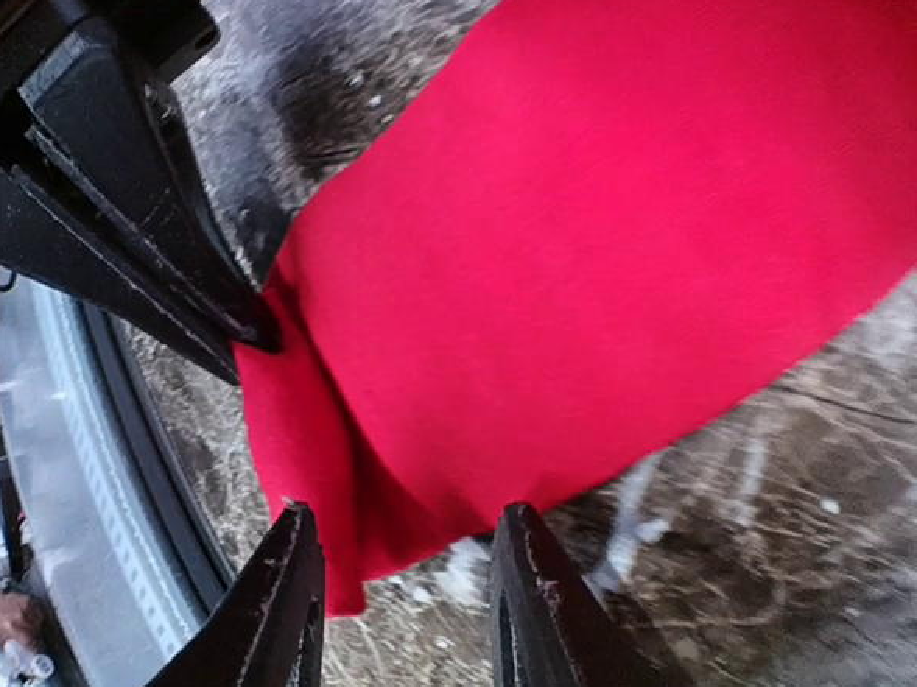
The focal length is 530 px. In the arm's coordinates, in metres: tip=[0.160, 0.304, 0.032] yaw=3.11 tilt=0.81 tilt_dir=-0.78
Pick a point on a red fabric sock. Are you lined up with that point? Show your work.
Red fabric sock: at (645, 193)
Going straight down, the gripper lands at: (479, 495)
Error right in the image ~ 0.030 m
Error up in the image ~ 0.053 m
Image right, in the arm's axes = (cos(yaw), sin(yaw)) = (cos(3.11), sin(3.11)) = (-1.000, 0.032)
Image up, in the arm's axes = (-sin(yaw), cos(yaw)) = (-0.032, -1.000)
Move = error right * image right + error up * image up = 0.030 * (-1.000, 0.032) + 0.053 * (-0.032, -1.000) = (-0.032, -0.052) m
Goal = tip + move = (0.160, 0.304) + (-0.032, -0.052) = (0.128, 0.252) m
Length of the move = sqrt((-0.032)**2 + (-0.052)**2) = 0.061 m
Lined up (within 0.02 m)? 0.061 >= 0.02, so no
